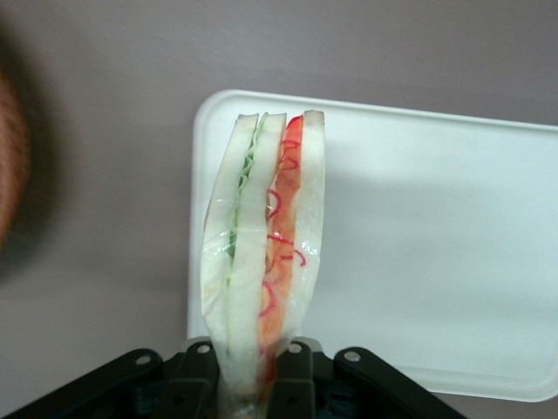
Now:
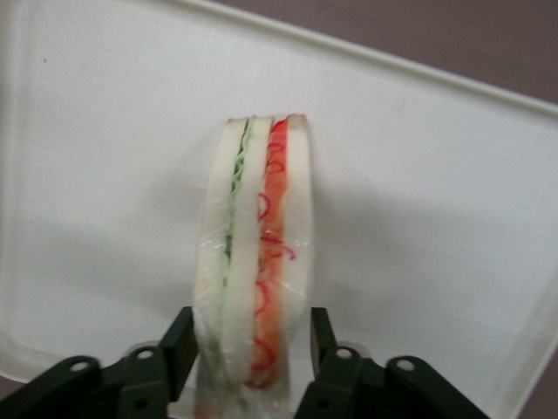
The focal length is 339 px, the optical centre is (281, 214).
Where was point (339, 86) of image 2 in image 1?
[431, 140]
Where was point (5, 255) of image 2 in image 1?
hidden
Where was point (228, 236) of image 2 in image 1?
moved
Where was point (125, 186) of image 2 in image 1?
hidden
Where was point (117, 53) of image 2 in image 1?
hidden
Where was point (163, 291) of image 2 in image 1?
[318, 296]
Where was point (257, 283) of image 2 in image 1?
moved
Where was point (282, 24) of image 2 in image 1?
[389, 106]
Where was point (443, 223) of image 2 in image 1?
[514, 220]
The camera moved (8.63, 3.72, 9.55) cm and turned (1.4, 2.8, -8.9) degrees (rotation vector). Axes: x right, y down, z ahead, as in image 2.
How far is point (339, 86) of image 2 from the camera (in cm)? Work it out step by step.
Same point in image 1: (431, 140)
Lens distortion: small
With the camera's turn undone = (431, 140) rotated by (-1.4, -2.8, 8.9) degrees = (420, 172)
Disparity in y = 172 - 86 = 86 px
Pixels from centre = 172 - 214 = -42 px
Depth = (focal length × move down - pixels from centre × move ahead) / disparity = (339 × 3.72 - (-42) × 9.55) / 86 = (1261.08 - (-401.1)) / 86 = 1662.18 / 86 = 19.3 cm
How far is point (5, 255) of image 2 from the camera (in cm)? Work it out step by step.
Same point in image 1: hidden, so can't triangulate
Depth ≈ 22.2 cm
